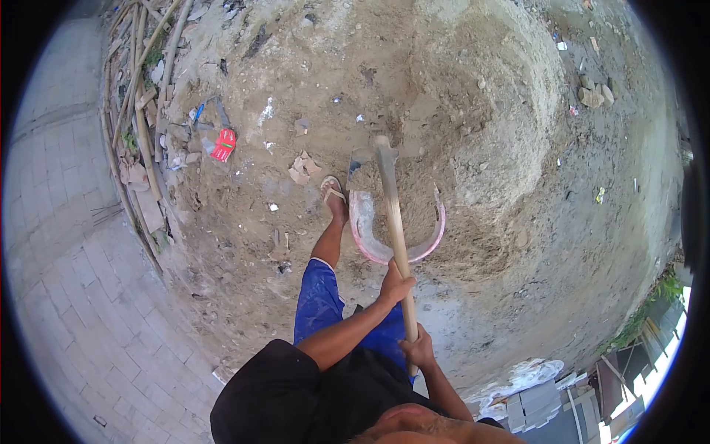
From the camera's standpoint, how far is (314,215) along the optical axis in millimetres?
1175

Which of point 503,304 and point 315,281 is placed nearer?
point 315,281

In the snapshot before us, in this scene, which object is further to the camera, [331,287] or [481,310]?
[481,310]

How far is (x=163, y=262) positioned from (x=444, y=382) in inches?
77.17

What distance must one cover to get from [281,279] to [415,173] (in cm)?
103.2

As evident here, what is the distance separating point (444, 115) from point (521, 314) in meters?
1.66

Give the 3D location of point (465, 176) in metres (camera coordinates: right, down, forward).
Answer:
(0.463, -0.167, 0.832)

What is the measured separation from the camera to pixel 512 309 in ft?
4.30

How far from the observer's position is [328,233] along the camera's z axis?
944 mm

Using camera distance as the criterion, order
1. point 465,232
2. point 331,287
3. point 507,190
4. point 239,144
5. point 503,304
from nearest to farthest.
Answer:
point 331,287
point 507,190
point 239,144
point 465,232
point 503,304

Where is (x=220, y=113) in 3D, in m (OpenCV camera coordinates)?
(-0.636, -0.501, 0.887)

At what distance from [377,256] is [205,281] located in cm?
128.2

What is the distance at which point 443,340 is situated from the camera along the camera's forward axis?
151.0cm

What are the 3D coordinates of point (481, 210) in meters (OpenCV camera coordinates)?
(0.597, -0.030, 0.925)

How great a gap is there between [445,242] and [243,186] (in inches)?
44.52

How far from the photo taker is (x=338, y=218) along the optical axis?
1.05 m

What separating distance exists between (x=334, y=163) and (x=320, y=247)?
0.38 meters

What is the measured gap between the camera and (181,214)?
1.27 metres

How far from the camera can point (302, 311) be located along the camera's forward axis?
635 millimetres

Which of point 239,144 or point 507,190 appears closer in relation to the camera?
point 507,190

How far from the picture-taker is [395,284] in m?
0.54

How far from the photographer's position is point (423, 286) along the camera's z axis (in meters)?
1.35

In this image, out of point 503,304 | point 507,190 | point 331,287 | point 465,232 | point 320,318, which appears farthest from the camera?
point 503,304
